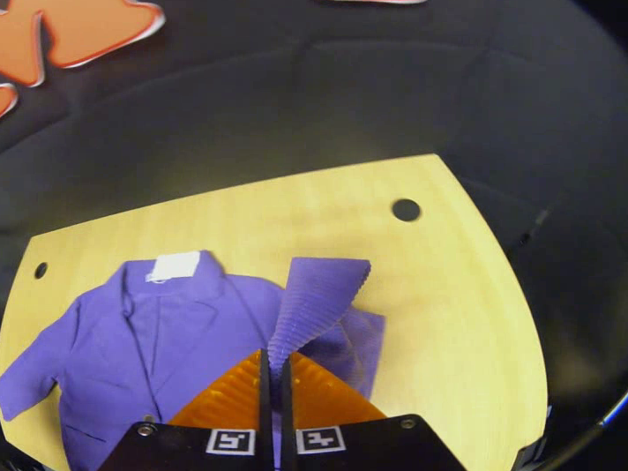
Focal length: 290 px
How much distance lies between the wooden table at <458, 324> and the spot at pixel <54, 198>, point to point in cm? No need to be exact. Write numbers in words. Answer: Seventy-eight centimetres.
What's the camera depth reading for the wooden table at <458, 324> in cm? No need to be exact. Write numbers in words. Answer: Thirty-four centimetres.
What's the distance to the spot at pixel <54, 198> from the camera position in cm? No need to be exact. Write numbers in words. Answer: Forty centimetres.
Give me the range from the camera to the spot at pixel <222, 154>. (in cm) No need to be exact. Write numbers in words. Answer: Forty-four centimetres.
Length of the straight line joining the spot at pixel <483, 101> and the spot at pixel <443, 100> in cm? No need to be exact. Write numbers in words. Answer: Nine centimetres.
How far does the spot at pixel <85, 89> lie from the point of view of this shot in cm? No need to be exact. Write numbers in words. Answer: Twenty-three centimetres.
the depth at the spot at pixel <333, 93> in cm? No need to be exact. Write numbers in words. Answer: Thirty-six centimetres.
How far into the scene is the spot at pixel <483, 101>, counting from the camera in cm? No need to be exact. Write numbers in words. Answer: Thirty-nine centimetres.
